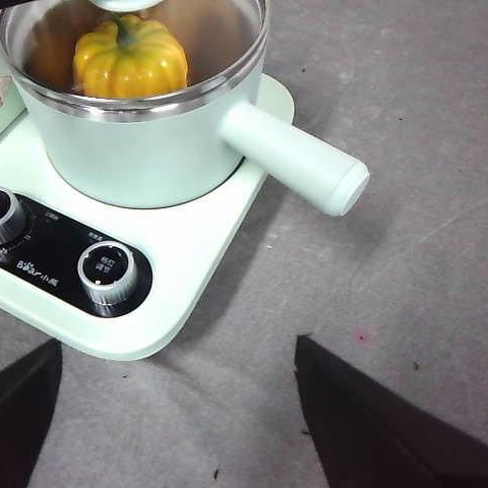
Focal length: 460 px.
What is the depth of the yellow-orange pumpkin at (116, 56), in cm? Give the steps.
Actual size: about 7.7 cm
Opposite edges: (74, 59), (184, 53)
Size in pixels = sqrt((184 - 74)^2 + (59 - 53)^2) = 110 px
Distance = focal length * actual size / size in pixels = 460 * 7.7 / 110 = 32.2 cm
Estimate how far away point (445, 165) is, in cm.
39.2
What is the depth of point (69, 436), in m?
0.286
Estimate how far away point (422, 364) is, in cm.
30.5
